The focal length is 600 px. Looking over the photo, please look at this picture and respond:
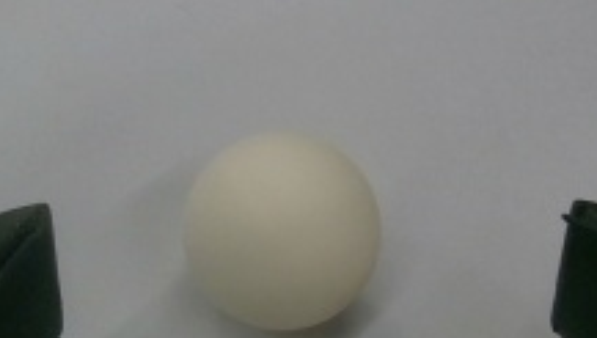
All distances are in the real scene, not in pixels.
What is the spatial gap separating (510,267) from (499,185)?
2.7cm

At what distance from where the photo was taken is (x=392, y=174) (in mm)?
168

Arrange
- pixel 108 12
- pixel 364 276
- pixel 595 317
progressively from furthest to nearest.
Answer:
1. pixel 108 12
2. pixel 364 276
3. pixel 595 317

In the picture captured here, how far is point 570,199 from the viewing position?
0.18 m

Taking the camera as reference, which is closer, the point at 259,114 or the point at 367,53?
the point at 259,114

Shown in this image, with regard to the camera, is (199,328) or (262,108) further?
(262,108)

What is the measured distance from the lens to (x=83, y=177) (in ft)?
0.48

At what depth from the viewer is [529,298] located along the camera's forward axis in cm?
15.0

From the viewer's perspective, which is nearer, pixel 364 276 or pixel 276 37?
pixel 364 276

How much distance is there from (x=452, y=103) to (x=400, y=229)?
57mm

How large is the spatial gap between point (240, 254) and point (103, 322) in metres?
0.04

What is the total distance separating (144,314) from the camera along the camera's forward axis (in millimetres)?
126

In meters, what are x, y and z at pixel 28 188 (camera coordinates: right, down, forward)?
(-0.066, 0.005, 0.140)

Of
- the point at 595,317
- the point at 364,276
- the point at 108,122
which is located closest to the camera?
the point at 595,317

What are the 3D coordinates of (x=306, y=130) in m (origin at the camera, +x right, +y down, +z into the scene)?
(0.002, -0.011, 0.172)

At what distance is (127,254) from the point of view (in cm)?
13.4

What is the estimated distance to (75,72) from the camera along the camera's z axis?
167 millimetres

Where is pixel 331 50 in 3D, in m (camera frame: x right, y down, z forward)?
(0.010, -0.038, 0.198)

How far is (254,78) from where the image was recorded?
0.596ft

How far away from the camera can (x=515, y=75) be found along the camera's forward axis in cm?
20.9

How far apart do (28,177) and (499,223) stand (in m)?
0.12

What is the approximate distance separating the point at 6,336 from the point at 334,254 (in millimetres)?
56
